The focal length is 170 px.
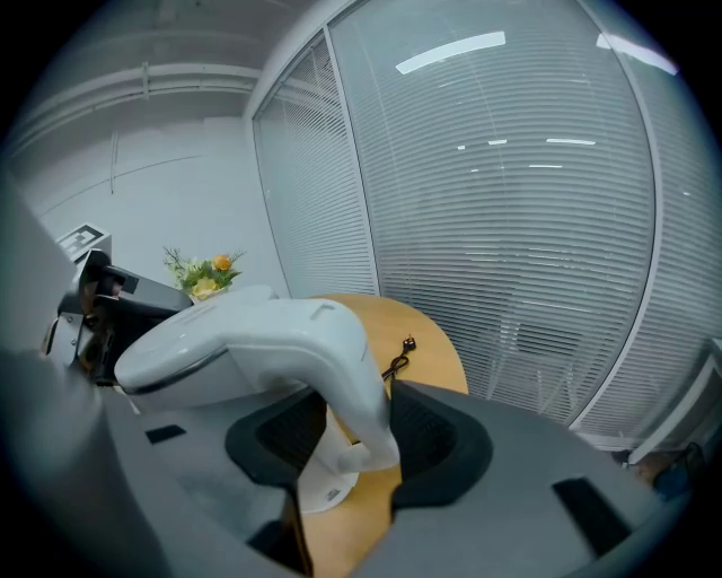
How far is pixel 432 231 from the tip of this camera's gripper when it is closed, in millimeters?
612

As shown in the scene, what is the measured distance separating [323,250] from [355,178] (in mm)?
456

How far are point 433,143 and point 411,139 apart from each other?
0.090m

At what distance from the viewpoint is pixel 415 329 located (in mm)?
464

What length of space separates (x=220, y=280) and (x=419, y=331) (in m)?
0.512

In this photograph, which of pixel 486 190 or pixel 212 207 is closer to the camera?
pixel 486 190

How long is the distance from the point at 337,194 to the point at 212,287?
2.302 ft

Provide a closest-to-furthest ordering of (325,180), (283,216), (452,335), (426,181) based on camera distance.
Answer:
1. (426,181)
2. (452,335)
3. (325,180)
4. (283,216)

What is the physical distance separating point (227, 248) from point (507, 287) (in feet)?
5.767

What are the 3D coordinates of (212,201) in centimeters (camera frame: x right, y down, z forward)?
(-120.9, -71.0, 102.6)

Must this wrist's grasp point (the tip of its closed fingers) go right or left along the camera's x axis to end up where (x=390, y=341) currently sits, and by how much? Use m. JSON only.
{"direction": "right", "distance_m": 0.084}

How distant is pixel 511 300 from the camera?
482 mm

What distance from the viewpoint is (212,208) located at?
1037 mm

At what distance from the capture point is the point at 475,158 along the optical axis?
399 mm

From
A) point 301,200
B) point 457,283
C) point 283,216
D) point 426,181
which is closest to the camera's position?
point 426,181

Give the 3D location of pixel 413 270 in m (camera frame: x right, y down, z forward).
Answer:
(0.216, -0.079, 0.695)

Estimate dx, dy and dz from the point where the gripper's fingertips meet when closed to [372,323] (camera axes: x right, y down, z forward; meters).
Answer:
(0.042, 0.056, 0.428)

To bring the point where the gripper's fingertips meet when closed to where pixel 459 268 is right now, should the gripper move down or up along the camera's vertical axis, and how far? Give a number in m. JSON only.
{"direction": "up", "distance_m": 0.130}

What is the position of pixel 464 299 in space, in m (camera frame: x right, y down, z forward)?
(0.394, 0.041, 0.599)

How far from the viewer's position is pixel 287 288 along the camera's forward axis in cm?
152.4

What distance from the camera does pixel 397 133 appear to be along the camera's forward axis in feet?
1.670

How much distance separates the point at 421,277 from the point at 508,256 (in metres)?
0.332

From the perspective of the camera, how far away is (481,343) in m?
0.606

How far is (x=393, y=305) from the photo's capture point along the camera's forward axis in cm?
63.3

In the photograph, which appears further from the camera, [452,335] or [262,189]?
[262,189]

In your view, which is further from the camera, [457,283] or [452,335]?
[452,335]

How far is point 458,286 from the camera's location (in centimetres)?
59.6
